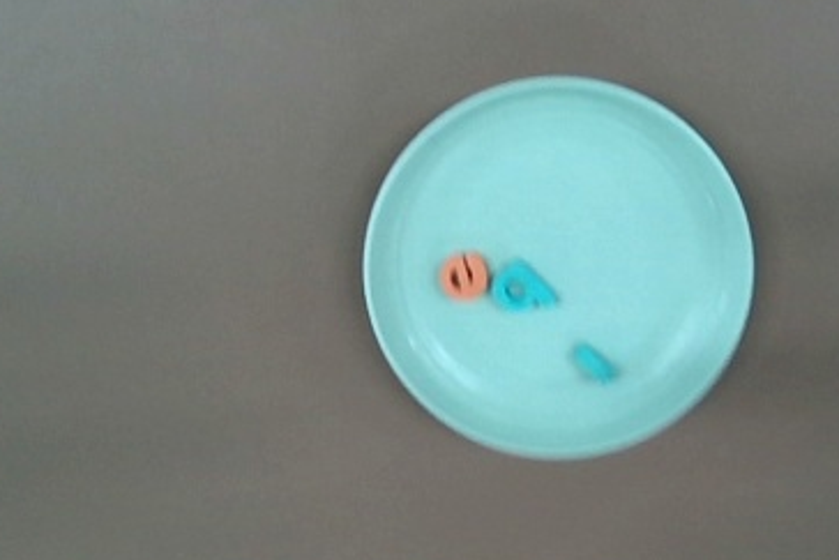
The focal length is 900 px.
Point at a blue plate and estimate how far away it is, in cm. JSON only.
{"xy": [568, 176], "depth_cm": 46.0}
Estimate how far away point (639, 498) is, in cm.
52.1
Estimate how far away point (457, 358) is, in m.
0.490
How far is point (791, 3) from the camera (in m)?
0.436
